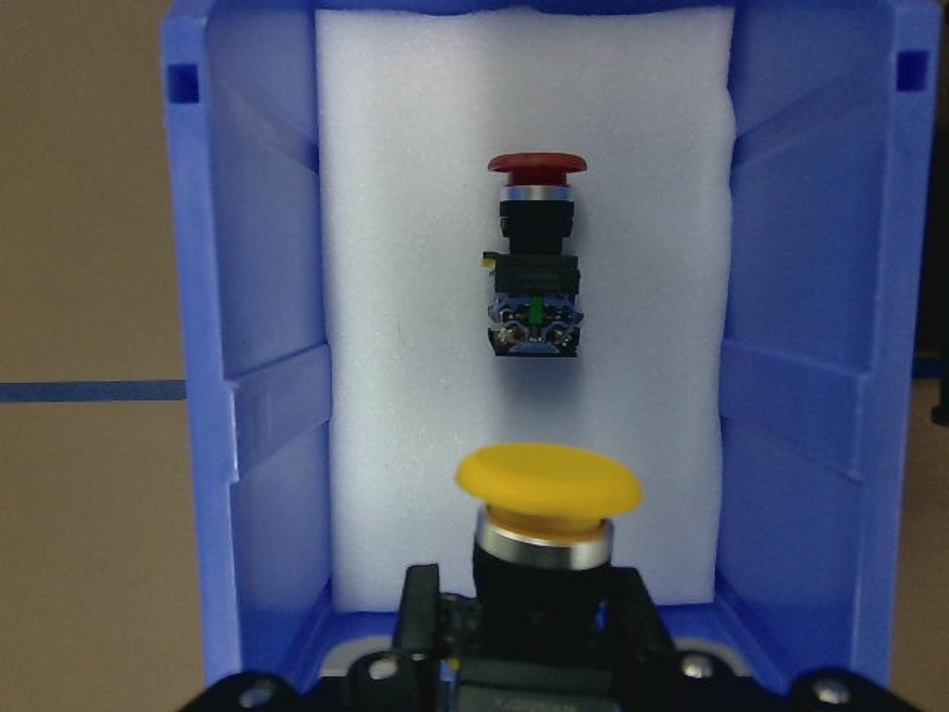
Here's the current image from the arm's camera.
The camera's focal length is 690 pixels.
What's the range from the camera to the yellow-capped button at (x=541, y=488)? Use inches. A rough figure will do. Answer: Maybe 6 in.
